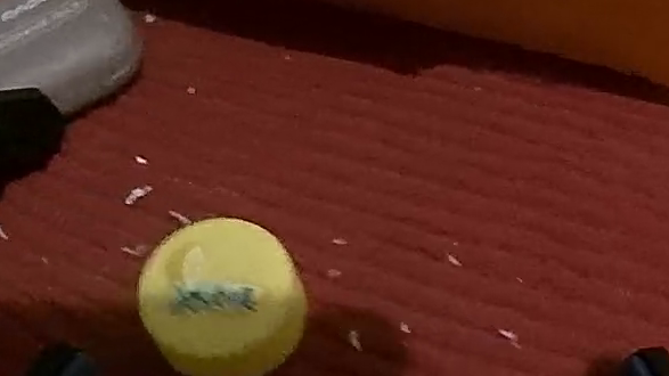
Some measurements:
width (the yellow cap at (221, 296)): 2.8 centimetres
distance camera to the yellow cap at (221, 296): 12.0 centimetres
